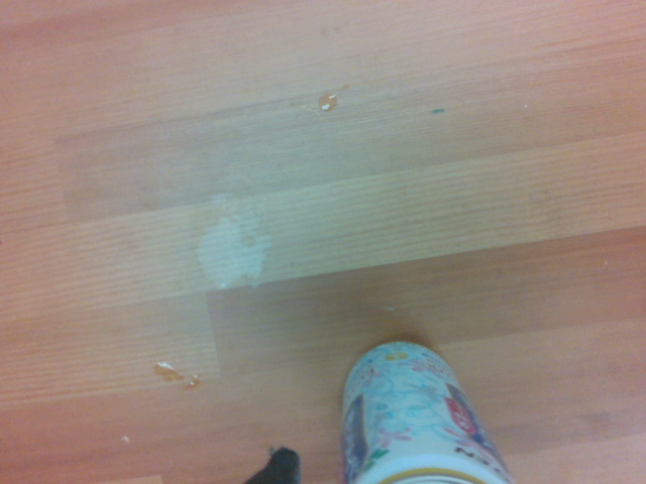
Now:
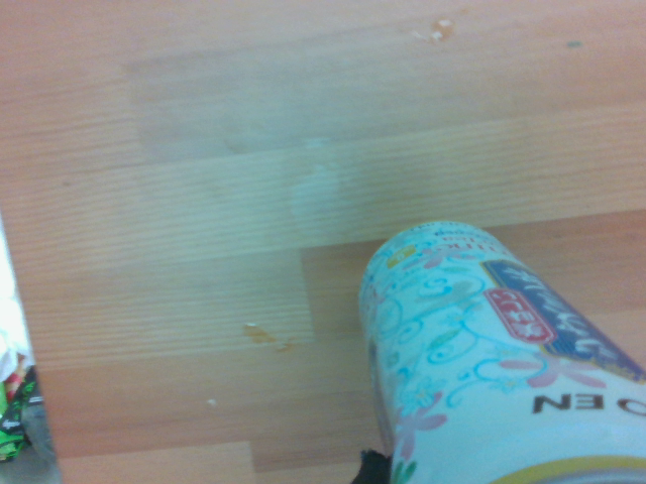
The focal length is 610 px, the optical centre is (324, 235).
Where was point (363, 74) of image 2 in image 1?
[257, 138]
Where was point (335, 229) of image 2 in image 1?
[238, 273]
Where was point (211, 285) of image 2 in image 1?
[127, 328]
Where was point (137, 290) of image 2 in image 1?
[61, 335]
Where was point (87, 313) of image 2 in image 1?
[15, 357]
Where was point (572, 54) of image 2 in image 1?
[433, 118]
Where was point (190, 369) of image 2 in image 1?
[109, 408]
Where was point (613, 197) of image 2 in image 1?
[479, 238]
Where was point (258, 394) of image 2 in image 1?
[172, 430]
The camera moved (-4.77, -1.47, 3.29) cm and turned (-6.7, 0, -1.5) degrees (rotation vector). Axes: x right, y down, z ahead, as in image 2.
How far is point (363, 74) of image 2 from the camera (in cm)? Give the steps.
Same point in image 1: (257, 138)
Lens distortion: small
Without the rotation = (257, 138) rotated by (6.7, 0, 1.5) degrees = (259, 61)
Parallax in x = 259 - 363 = -104 px
Pixels from centre = 259 - 324 = -65 px
Depth = (focal length × move right - pixels from centre × move ahead) / parallax = (610 × (-4.77) - (-65) × 3.29) / (-104) = (-2909.7 - (-213.85)) / (-104) = -2695.85 / (-104) = 25.9 cm
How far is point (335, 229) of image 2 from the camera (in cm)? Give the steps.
Same point in image 1: (238, 273)
Lens distortion: small
Without the rotation = (238, 273) rotated by (6.7, 0, 1.5) degrees = (238, 199)
Parallax in x = 238 - 335 = -97 px
Pixels from centre = 238 - 324 = -86 px
Depth = (focal length × move right - pixels from centre × move ahead) / parallax = (610 × (-4.77) - (-86) × 3.29) / (-97) = (-2909.7 - (-282.94)) / (-97) = -2626.76 / (-97) = 27.1 cm
